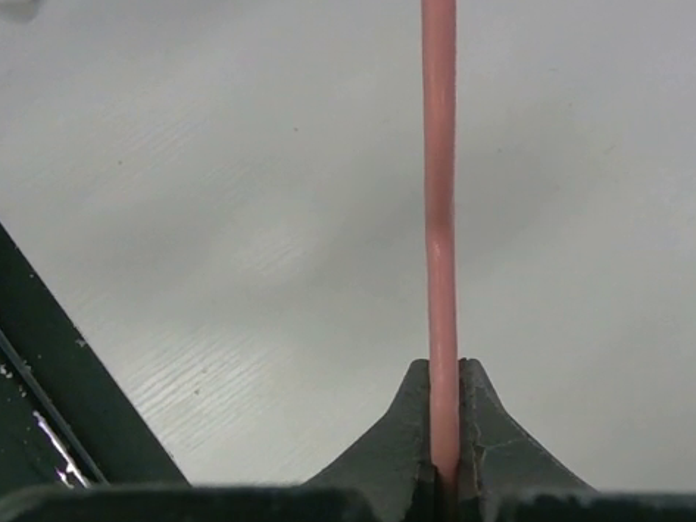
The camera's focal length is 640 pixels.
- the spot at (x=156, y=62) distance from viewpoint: 43.3 cm.
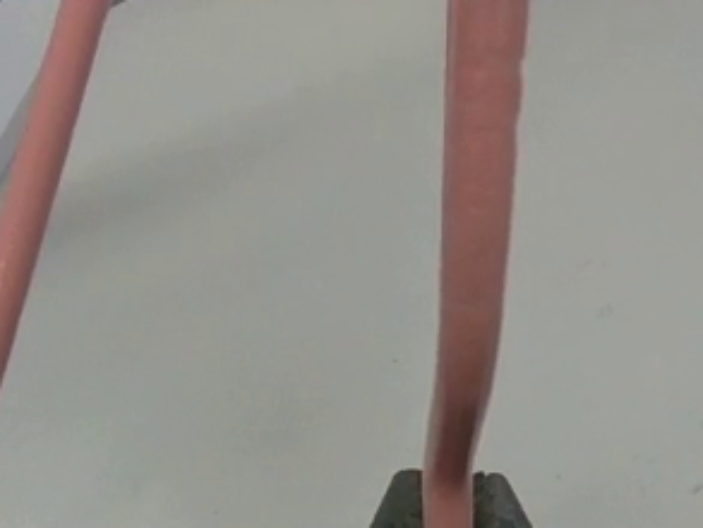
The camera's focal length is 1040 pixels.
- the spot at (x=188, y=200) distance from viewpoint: 46.1 cm.
